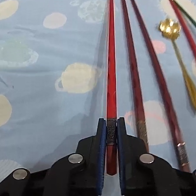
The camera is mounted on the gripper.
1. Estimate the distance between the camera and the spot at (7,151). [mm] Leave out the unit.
143
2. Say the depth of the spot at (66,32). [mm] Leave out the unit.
197
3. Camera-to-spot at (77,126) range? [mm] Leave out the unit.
154
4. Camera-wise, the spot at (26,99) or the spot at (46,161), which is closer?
spot at (46,161)
